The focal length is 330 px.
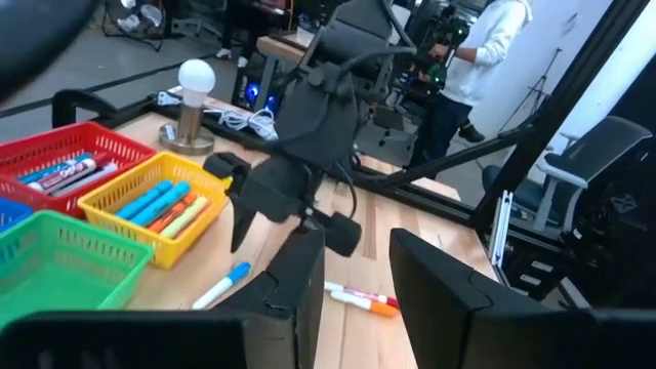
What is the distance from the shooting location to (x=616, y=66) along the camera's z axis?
2861 mm

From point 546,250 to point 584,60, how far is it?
388 millimetres

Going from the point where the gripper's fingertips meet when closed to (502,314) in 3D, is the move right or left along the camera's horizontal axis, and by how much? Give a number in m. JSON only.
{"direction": "right", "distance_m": 0.018}

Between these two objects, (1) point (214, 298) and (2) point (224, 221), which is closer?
(1) point (214, 298)

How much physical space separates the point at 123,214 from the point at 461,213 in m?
0.624

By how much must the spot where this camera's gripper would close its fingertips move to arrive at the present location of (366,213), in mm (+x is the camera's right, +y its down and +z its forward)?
(57, 29, 508)

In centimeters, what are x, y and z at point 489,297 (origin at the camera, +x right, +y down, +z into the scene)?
(3.0, 2.1, 6.2)

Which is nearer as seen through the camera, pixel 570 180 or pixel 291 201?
pixel 291 201

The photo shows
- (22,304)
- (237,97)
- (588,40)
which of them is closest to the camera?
(22,304)

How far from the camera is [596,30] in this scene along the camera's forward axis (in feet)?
1.731

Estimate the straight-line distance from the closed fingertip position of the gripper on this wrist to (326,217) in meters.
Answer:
0.243

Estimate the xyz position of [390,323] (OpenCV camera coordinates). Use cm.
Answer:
(7.4, 16.8, 41.1)

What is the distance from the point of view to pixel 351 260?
487 millimetres

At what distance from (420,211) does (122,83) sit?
2.995 metres

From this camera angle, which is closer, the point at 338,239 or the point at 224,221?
the point at 338,239

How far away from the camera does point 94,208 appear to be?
329 mm

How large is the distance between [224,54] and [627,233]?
443.2cm

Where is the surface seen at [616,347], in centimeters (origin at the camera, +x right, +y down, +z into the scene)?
(3.2, 1.8, 3.7)

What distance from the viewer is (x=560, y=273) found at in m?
0.726

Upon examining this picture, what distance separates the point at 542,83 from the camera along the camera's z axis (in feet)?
12.184

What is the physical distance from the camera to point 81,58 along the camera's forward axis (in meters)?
2.911

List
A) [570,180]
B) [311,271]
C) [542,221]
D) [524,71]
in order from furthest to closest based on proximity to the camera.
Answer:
[524,71] → [542,221] → [570,180] → [311,271]

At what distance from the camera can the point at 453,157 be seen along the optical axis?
650 millimetres

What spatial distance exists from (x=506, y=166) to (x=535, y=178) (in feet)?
6.150

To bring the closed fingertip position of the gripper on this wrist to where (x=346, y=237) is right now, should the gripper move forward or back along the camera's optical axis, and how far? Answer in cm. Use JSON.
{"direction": "forward", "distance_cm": 22.6}

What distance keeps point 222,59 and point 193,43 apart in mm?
869

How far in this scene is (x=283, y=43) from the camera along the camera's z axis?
6.212ft
